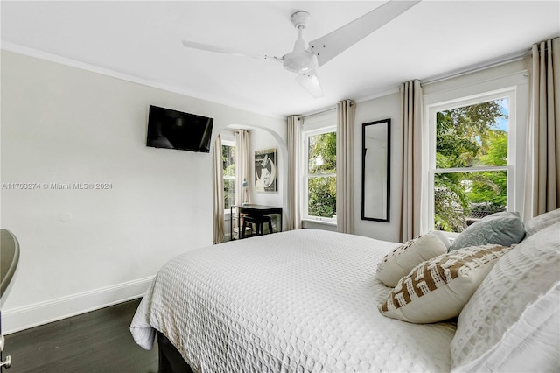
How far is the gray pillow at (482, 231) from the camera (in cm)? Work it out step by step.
Opposite edges: (452, 242), (524, 236)
Physical size: about 34.7 cm
Size in pixels = sqrt((524 - 452)^2 + (242 - 236)^2) = 72 px
Focal length: about 260 px
Distance = focal length * physical size / size in pixels = 260 * 34.7 / 72 = 125.3 cm
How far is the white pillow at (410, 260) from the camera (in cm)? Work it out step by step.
Opposite edges: (377, 279), (443, 234)
Physical size: about 38.8 cm
Size in pixels = sqrt((443 - 377)^2 + (279 - 234)^2) = 80 px
Distance = focal length * physical size / size in pixels = 260 * 38.8 / 80 = 126.1 cm
